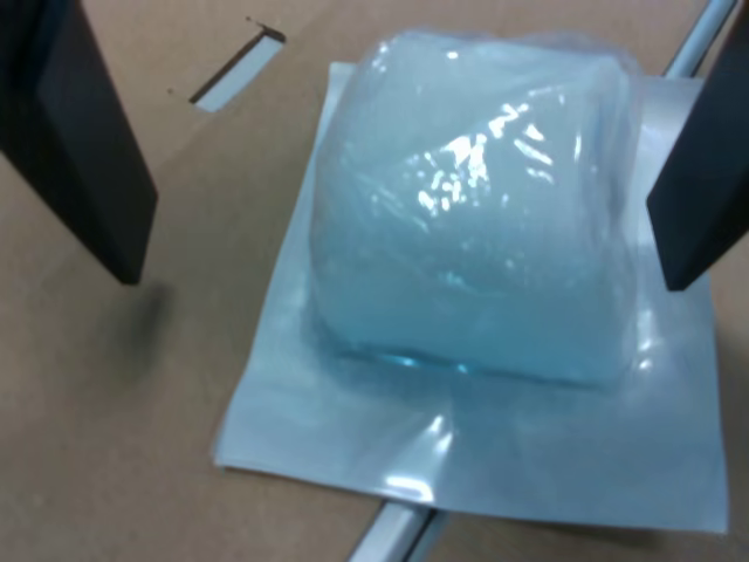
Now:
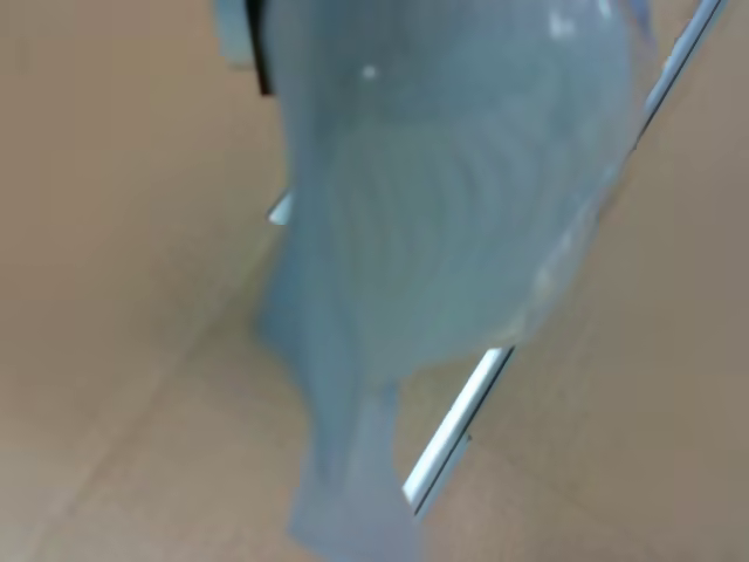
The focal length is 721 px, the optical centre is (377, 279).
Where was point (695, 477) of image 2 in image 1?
out of view
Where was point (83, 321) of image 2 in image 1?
out of view
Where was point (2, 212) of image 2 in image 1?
out of view
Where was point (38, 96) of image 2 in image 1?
out of view
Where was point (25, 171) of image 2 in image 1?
out of view
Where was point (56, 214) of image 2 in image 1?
out of view
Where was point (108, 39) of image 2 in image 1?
out of view
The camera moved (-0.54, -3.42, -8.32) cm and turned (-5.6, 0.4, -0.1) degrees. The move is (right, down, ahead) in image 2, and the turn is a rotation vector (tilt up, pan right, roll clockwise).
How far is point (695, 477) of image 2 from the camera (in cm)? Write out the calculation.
In image 1: out of view, so can't triangulate
Depth ~ 19.6 cm
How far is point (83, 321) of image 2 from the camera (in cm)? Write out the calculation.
In image 1: out of view, so can't triangulate
Depth ~ 22.5 cm
